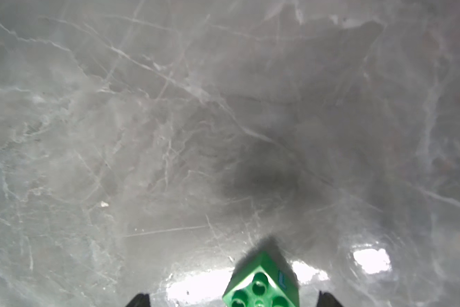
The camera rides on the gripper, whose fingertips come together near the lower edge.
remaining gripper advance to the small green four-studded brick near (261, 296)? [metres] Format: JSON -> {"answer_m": 0.022}
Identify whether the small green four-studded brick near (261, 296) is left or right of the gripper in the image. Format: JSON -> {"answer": "right"}
